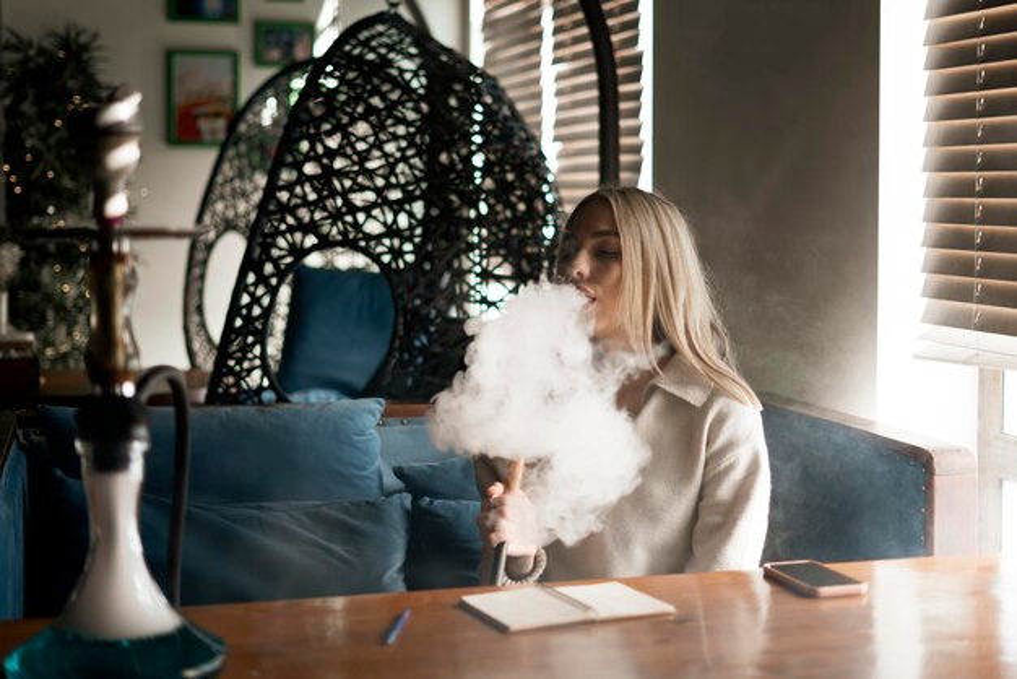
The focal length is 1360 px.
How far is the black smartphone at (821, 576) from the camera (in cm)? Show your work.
Edges: (762, 568), (867, 589)
Real size parallel to the image plane ≈ 13.9 cm
Size in the image = √((867 - 762)² + (589 - 568)²) = 107 px
Depth = focal length · real size / size in the image = 1360 · 13.9 / 107 = 176.7 cm
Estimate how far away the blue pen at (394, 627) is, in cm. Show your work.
Edges: (407, 608), (385, 646)
Real size parallel to the image plane ≈ 5.0 cm
Size in the image = √((407 - 385)² + (646 - 608)²) = 44 px
Depth = focal length · real size / size in the image = 1360 · 5.0 / 44 = 154.5 cm
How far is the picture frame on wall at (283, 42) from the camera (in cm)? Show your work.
Edges: (252, 42), (313, 42)
Real size parallel to the image plane ≈ 35.5 cm
Size in the image = 313 - 252 = 61 px
Depth = focal length · real size / size in the image = 1360 · 35.5 / 61 = 791.5 cm
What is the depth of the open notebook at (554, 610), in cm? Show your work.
Edges: (460, 599), (674, 611)
Real size parallel to the image plane ≈ 25.9 cm
Size in the image = √((674 - 460)² + (611 - 599)²) = 214 px
Depth = focal length · real size / size in the image = 1360 · 25.9 / 214 = 164.6 cm
